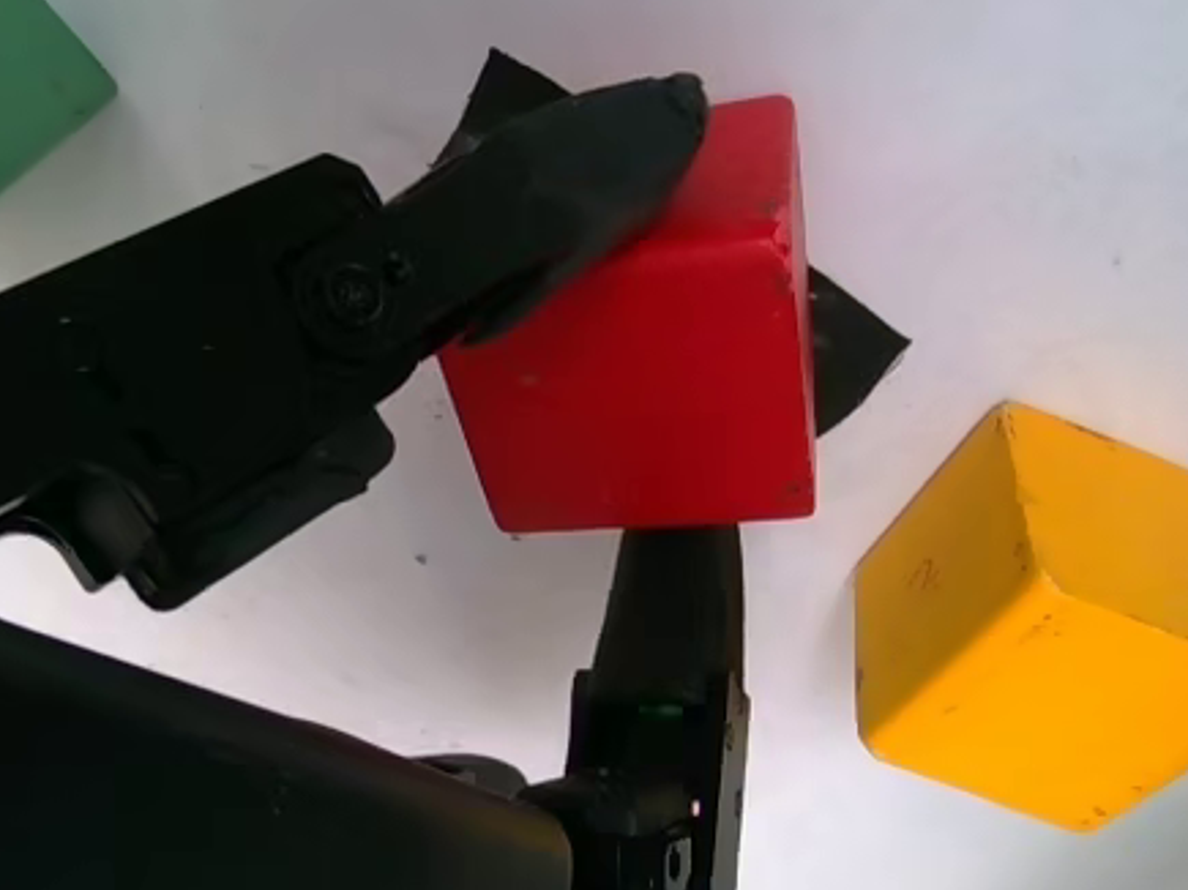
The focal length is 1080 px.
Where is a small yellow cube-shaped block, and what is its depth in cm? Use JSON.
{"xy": [1074, 615], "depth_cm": 15.9}
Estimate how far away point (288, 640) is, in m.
0.283
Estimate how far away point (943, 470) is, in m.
0.201
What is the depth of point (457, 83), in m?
0.171
